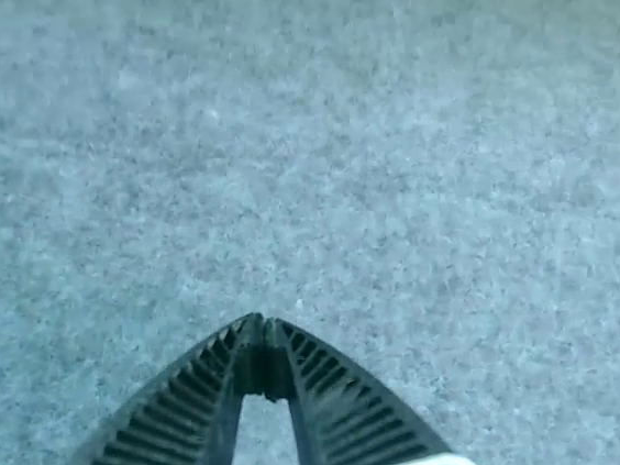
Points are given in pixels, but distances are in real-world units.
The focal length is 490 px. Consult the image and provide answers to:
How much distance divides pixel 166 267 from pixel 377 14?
15.5 centimetres

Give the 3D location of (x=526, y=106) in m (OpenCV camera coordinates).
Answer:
(0.100, -0.059, 0.230)

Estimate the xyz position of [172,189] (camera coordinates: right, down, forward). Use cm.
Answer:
(-5.0, -1.6, 18.1)

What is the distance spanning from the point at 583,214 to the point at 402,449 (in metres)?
0.170

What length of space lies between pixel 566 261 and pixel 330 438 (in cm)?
15.5

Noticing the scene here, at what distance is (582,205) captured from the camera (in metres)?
0.214

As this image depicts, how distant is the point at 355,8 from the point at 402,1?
1.01 inches

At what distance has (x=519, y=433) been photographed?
0.169m

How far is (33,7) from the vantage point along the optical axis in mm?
200

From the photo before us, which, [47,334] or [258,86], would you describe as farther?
[258,86]

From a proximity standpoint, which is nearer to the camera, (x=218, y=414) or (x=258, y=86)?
(x=218, y=414)

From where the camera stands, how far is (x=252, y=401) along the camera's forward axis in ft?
0.519

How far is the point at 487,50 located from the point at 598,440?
0.174 m

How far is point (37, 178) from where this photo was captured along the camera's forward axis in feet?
0.567

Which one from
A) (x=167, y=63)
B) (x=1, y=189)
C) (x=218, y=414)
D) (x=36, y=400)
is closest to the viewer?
(x=218, y=414)

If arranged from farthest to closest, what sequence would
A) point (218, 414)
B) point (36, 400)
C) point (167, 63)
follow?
point (167, 63), point (36, 400), point (218, 414)

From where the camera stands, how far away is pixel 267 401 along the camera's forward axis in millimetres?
159

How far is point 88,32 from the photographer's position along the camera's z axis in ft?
0.656

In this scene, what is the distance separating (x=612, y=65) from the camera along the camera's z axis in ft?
0.830

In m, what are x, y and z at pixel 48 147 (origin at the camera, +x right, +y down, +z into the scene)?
(-0.094, -0.030, 0.178)

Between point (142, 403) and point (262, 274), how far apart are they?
87 mm

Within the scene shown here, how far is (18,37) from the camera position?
0.193m

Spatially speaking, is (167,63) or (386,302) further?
(167,63)
